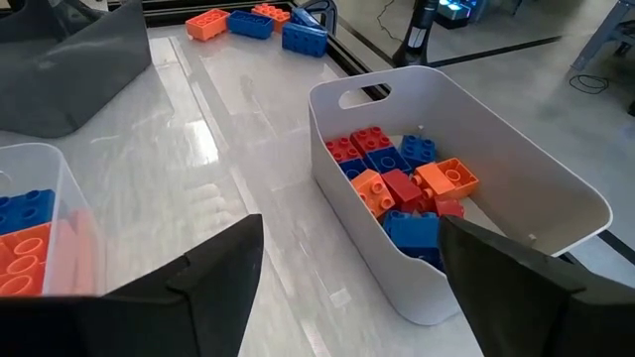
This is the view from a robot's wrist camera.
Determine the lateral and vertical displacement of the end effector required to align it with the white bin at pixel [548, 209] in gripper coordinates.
Right by 16.1 cm, down by 5.0 cm.
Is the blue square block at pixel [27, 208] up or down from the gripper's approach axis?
Down.
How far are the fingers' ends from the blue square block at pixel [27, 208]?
About 21.9 cm.
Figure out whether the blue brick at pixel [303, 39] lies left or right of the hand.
Left.
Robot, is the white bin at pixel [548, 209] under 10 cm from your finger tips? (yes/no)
No.
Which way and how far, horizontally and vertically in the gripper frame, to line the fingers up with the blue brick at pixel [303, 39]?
Left by 3.1 cm, up by 7.9 cm.
